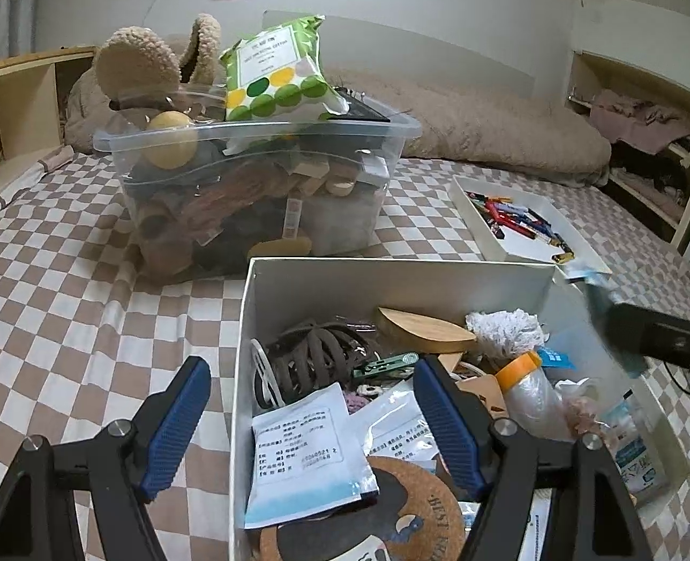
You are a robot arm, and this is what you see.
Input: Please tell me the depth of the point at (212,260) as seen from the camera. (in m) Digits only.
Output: 0.382
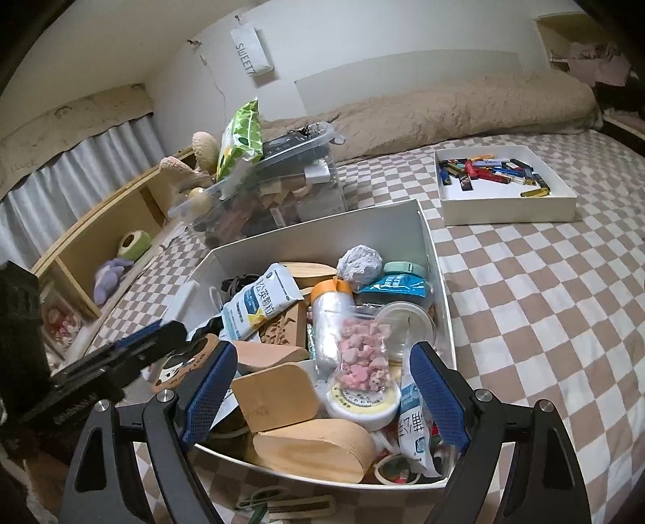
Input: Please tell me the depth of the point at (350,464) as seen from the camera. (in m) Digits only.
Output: 0.110
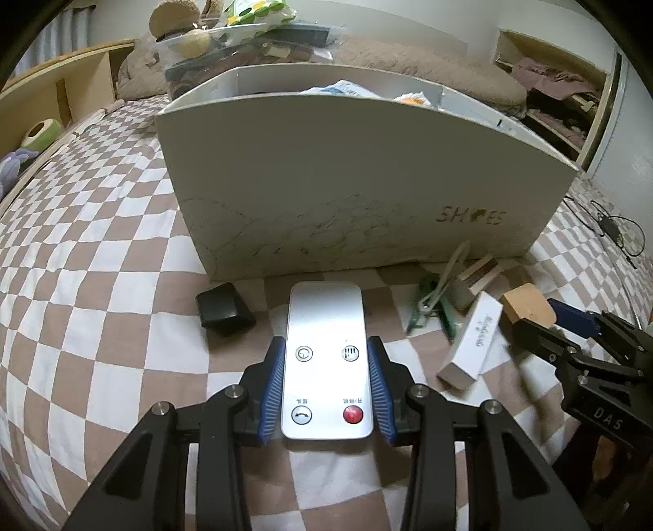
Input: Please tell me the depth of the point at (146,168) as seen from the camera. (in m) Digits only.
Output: 0.257
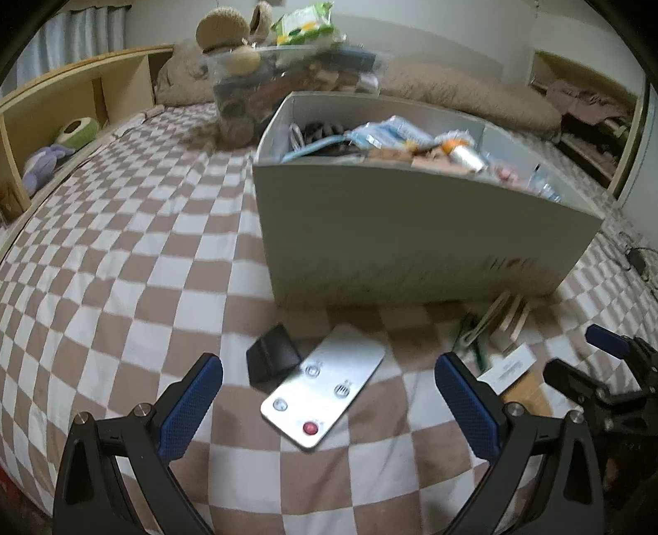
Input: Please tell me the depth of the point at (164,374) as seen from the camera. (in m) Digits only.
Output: 0.129
